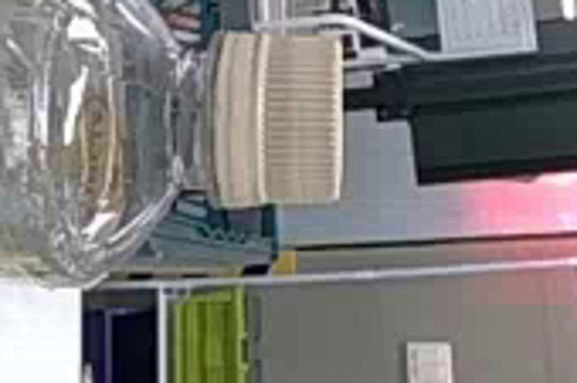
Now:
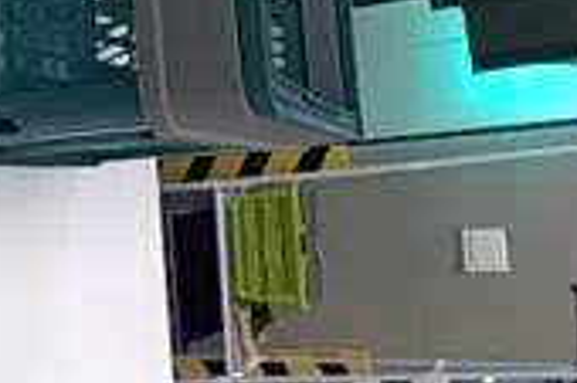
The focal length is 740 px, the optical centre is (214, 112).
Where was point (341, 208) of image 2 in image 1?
[285, 315]
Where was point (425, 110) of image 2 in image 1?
[373, 218]
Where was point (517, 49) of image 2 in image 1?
[462, 164]
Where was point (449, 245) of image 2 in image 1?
[394, 359]
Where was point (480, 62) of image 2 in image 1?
[424, 175]
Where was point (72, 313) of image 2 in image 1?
out of view
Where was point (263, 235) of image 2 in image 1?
[204, 341]
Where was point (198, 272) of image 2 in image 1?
[135, 377]
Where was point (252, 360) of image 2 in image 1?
out of view
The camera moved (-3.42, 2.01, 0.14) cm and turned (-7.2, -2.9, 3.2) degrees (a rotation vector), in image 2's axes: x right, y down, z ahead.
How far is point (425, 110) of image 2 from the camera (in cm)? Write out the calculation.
Same point in image 1: (373, 218)
Lens distortion: small
With the camera's turn undone = (373, 218) rotated by (7.2, 2.9, -3.2) degrees = (414, 115)
Parallax in x = 414 − 425 = -11 px
Pixels from centre = 414 − 214 = 200 px
Depth = (focal length × move right − pixels from centre × move ahead) ÷ parallax = (740 × (-3.42) − 200 × 0.14) ÷ (-11) = (-2530.8 − 28) ÷ (-11) = -2558.8 ÷ (-11) = 232.6 cm
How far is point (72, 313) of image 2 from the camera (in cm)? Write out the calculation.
Same point in image 1: out of view, so can't triangulate
Estimated depth ≈ 60.8 cm
